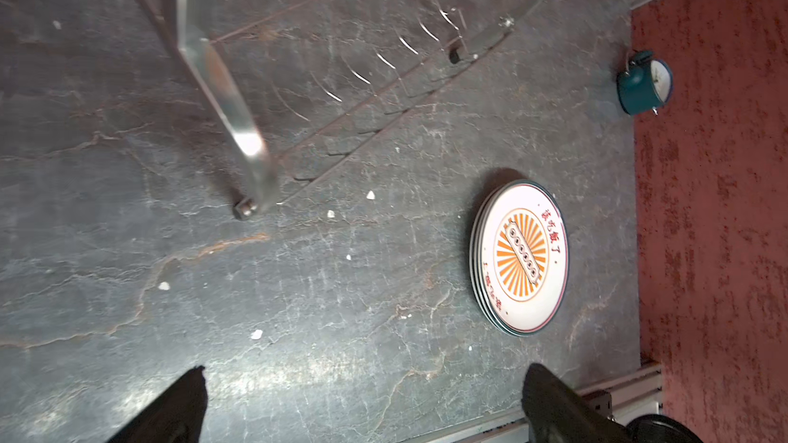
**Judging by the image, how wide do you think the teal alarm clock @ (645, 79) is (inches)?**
3.8 inches

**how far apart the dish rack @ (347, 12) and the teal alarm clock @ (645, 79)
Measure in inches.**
22.3 inches

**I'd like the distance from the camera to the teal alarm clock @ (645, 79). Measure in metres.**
0.568 metres

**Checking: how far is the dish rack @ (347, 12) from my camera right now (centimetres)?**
33.2 centimetres

